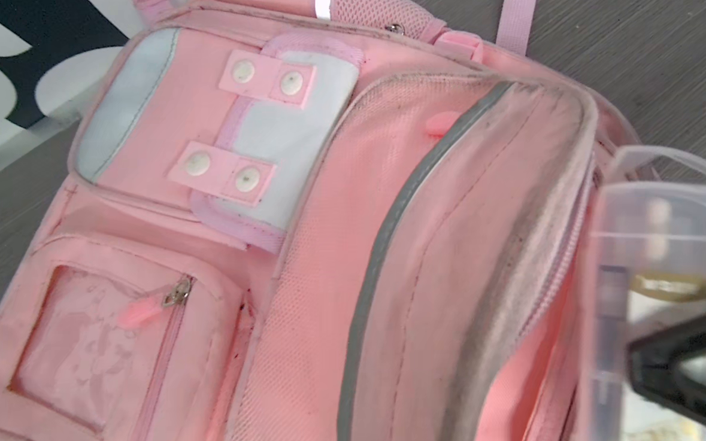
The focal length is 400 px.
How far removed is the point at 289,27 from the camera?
28.2 centimetres

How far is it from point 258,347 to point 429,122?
13.1 cm

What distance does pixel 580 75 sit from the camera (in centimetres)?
30.1

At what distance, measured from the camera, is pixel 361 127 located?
215mm

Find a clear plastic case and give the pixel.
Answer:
[661, 418]

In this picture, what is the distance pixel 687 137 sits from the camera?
266 mm

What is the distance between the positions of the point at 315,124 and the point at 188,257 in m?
0.099

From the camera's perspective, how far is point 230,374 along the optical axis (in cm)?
22.4

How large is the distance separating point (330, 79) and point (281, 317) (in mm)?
128

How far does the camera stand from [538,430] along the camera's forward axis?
0.131m

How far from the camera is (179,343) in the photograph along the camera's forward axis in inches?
9.07

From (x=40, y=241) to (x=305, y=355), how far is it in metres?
0.187

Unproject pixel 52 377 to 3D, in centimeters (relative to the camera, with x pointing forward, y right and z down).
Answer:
(24.9, -15.3, 8.0)

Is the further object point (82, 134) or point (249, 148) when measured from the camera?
point (82, 134)

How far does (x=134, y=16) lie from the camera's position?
42.1 cm

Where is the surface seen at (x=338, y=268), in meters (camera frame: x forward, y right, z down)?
(0.200, -0.005, 0.022)

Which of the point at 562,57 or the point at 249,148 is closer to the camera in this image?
the point at 249,148

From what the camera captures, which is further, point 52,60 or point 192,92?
point 52,60
